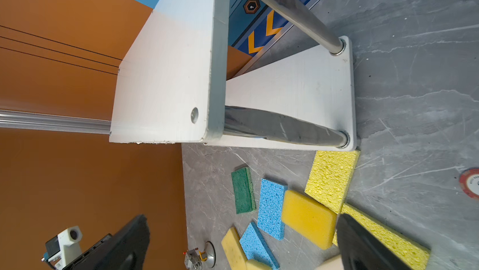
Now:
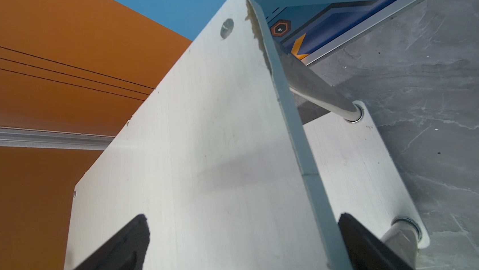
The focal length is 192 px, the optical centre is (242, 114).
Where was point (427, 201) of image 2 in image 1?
[364, 114]
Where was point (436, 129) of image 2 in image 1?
[367, 59]
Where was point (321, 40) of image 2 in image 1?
hidden
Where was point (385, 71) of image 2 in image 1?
[333, 25]
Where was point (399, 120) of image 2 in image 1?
hidden
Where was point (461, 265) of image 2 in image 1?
[387, 153]
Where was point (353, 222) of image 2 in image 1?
on the gripper
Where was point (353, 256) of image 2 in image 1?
on the gripper
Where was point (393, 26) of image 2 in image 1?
out of view
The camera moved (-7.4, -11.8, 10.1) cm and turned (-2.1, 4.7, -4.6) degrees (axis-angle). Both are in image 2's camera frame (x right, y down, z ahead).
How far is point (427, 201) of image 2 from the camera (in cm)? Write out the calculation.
In image 1: (364, 114)
Lens distortion: small, but non-square pixels can throw off triangulation
Depth ≈ 28.8 cm
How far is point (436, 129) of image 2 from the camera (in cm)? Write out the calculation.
In image 1: (367, 59)
Lens distortion: small
Corrected for the turn = (367, 59) rotated by (2.1, -4.7, 4.6) degrees = (351, 63)
Shift in x = 351 - 436 = -85 px
Pixels from centre = 351 - 242 = 109 px
Depth = (focal length × move right - pixels from centre × move ahead) / shift = (192 × (-7.4) - 109 × 10.1) / (-85) = (-1420.8 - 1100.9) / (-85) = -2521.7 / (-85) = 29.7 cm
